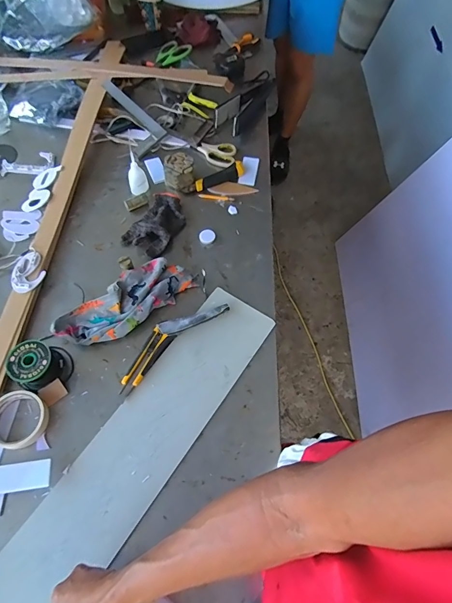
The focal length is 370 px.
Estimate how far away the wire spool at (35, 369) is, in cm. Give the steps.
Edge pixels: (5, 366), (65, 366)
True size parallel to the image plane ≈ 10.3 cm
Size in pixels = 65 − 5 = 60 px
Distance = focal length × true size ÷ size in pixels = 370 × 10.3 ÷ 60 = 63.5 cm
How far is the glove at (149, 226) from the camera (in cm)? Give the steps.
Edge pixels: (170, 193), (126, 246)
True size parallel to the image plane ≈ 15.1 cm
Size in pixels = √((170 − 126)² + (246 − 193)²) = 69 px
Distance = focal length × true size ÷ size in pixels = 370 × 15.1 ÷ 69 = 81.0 cm
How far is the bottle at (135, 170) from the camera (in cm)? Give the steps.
Edge pixels: (129, 146), (142, 194)
True size parallel to the image plane ≈ 11.1 cm
Size in pixels = √((142 − 129)² + (194 − 146)²) = 50 px
Distance = focal length × true size ÷ size in pixels = 370 × 11.1 ÷ 50 = 82.1 cm
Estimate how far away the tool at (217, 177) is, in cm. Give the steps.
Edge pixels: (196, 191), (243, 168)
True size parallel to the image plane ≈ 12.7 cm
Size in pixels = √((243 − 196)² + (191 − 168)²) = 52 px
Distance = focal length × true size ÷ size in pixels = 370 × 12.7 ÷ 52 = 90.4 cm
